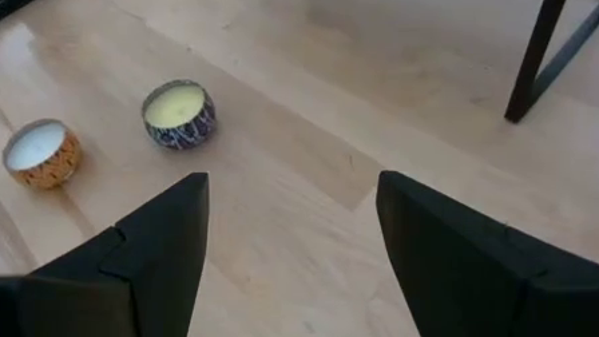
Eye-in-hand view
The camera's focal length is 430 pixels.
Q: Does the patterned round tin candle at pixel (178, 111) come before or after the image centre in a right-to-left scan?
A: After
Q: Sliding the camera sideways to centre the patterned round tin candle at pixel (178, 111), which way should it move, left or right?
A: Left
